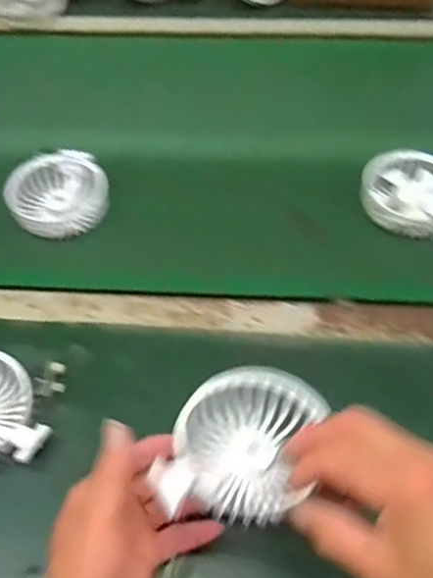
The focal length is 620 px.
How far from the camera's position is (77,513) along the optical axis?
36.1 cm

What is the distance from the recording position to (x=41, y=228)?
594mm

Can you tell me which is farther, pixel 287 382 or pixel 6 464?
pixel 6 464

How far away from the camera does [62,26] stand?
31.31 inches

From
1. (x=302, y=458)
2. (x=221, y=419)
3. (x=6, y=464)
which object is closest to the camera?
(x=302, y=458)

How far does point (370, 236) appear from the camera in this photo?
61.1 centimetres

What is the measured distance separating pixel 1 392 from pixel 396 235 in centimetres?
38.4

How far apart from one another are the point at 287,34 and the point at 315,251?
0.331m

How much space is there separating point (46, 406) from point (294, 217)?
30.0 centimetres

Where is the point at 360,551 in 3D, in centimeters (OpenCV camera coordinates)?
(7.1, 12.9, 29.9)

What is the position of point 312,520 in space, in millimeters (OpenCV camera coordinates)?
(50, 122, 322)

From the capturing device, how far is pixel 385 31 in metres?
0.817

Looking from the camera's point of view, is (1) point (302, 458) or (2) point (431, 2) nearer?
(1) point (302, 458)

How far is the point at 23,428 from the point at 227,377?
16.4 centimetres

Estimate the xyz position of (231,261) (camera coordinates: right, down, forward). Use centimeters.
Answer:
(1.5, -2.6, 62.2)

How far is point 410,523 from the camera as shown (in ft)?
0.942

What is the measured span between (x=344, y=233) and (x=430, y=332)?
135mm

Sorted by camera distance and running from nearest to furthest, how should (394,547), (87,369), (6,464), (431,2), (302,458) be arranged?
(394,547) → (302,458) → (6,464) → (87,369) → (431,2)

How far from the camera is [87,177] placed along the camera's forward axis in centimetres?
61.9

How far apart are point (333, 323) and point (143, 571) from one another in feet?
0.870

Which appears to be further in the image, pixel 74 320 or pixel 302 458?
pixel 74 320

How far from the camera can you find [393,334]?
1.727 feet

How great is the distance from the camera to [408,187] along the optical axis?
61.9cm
